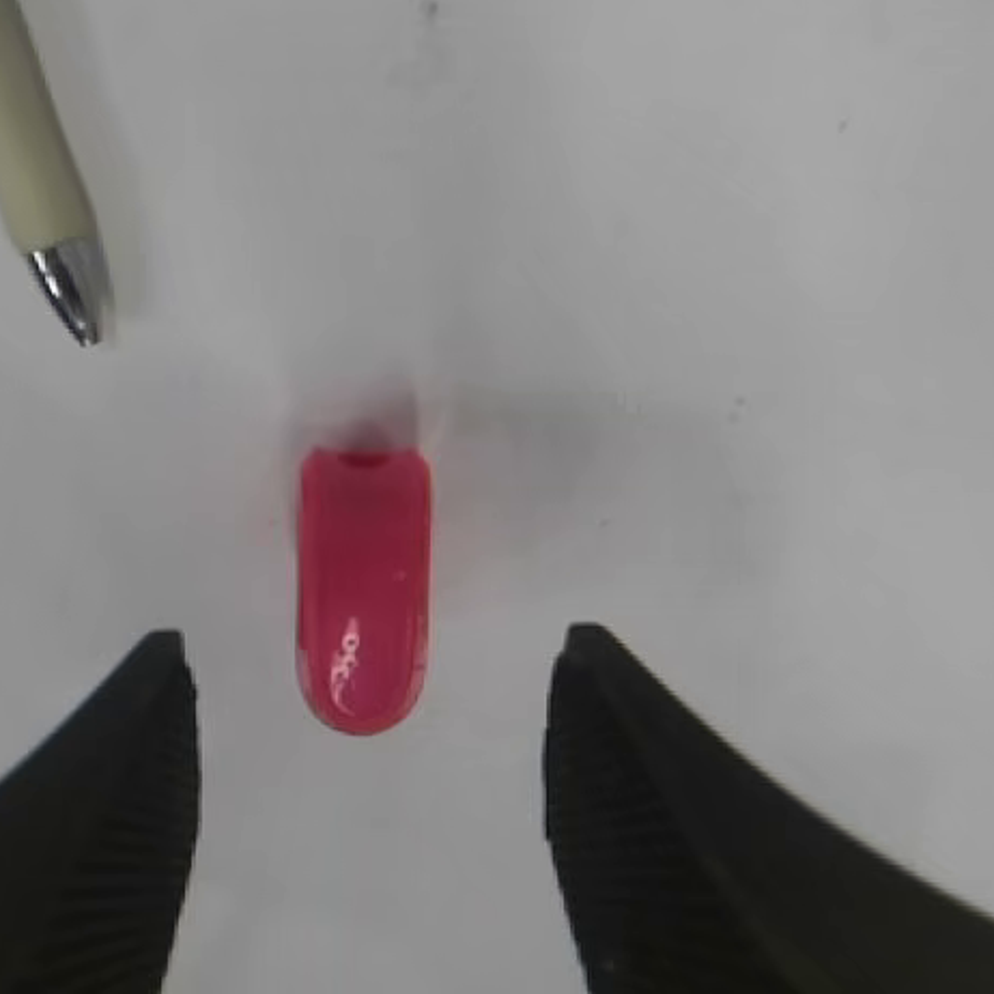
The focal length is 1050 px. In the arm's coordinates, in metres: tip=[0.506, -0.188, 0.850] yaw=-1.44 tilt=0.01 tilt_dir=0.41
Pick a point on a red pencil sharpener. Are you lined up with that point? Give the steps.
Red pencil sharpener: at (366, 584)
Spot straight below the gripper: (362, 517)
Offset right in the picture ≈ 0.000 m
Offset up in the picture ≈ -0.007 m
Picture right, in the arm's axes = (cos(yaw), sin(yaw)) = (cos(-1.44), sin(-1.44)) = (0.130, -0.991)
Picture up, in the arm's axes = (-sin(yaw), cos(yaw)) = (0.991, 0.130)
Move = offset right × picture right + offset up × picture up = 0.000 × (0.130, -0.991) + (-0.007) × (0.991, 0.130) = (-0.007, -0.001) m
Goal = tip + move = (0.506, -0.188) + (-0.007, -0.001) = (0.499, -0.189) m
Length of the move = √((-0.007)² + (-0.001)²) = 0.007 m
Lined up (within 0.02 m)? 0.007 < 0.02, so yes
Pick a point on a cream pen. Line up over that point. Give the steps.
Cream pen: at (11, 134)
Spot straight below the gripper: (362, 517)
Offset right in the picture ≈ -0.050 m
Offset up in the picture ≈ 0.050 m
Picture right, in the arm's axes = (cos(yaw), sin(yaw)) = (cos(-1.44), sin(-1.44)) = (0.130, -0.991)
Picture up, in the arm's axes = (-sin(yaw), cos(yaw)) = (0.991, 0.130)
Move = offset right × picture right + offset up × picture up = -0.050 × (0.130, -0.991) + 0.050 × (0.991, 0.130) = (0.043, 0.056) m
Goal = tip + move = (0.506, -0.188) + (0.043, 0.056) = (0.549, -0.132) m
Length of the move = √(0.043² + 0.056²) = 0.071 m
Lined up to begin with (within 0.02 m)? 0.071 ≥ 0.02, so no
